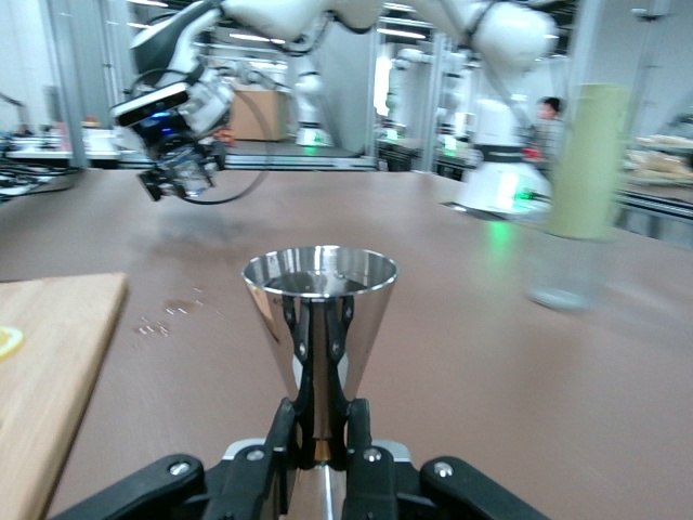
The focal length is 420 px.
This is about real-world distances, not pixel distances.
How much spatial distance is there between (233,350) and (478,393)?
203 millimetres

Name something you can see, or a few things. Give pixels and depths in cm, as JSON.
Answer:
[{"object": "polished steel cone-shaped jigger", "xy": [319, 314], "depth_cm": 11.6}]

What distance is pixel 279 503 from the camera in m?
0.124

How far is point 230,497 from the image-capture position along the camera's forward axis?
0.093 m

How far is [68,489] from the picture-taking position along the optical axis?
0.221m

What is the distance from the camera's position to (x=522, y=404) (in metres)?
0.308

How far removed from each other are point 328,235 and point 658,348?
0.486m

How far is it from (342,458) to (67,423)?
0.645 feet

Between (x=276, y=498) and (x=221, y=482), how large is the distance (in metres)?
0.020

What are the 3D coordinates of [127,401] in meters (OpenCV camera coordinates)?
(-0.155, 0.095, 0.290)

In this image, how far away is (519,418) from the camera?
0.292 metres

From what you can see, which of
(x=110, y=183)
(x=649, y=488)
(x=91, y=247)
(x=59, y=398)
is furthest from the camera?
(x=110, y=183)

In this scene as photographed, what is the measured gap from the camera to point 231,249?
2.042ft

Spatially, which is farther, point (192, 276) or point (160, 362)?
point (192, 276)

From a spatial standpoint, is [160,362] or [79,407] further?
[160,362]

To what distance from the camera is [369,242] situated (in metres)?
0.693

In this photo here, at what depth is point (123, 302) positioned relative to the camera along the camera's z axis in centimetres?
43.7

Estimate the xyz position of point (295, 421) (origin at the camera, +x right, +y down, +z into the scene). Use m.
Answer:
(-0.019, 0.055, 0.146)
